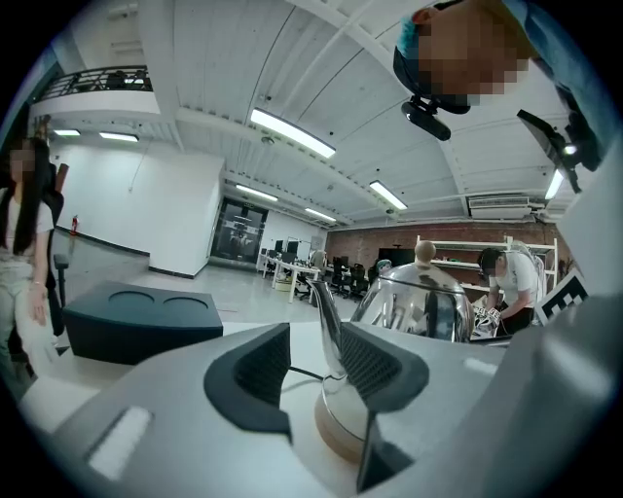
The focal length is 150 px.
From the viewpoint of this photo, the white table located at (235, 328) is 1.1 ft away.
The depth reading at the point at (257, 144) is 6.8 ft.
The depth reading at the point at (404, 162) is 6.7 ft.
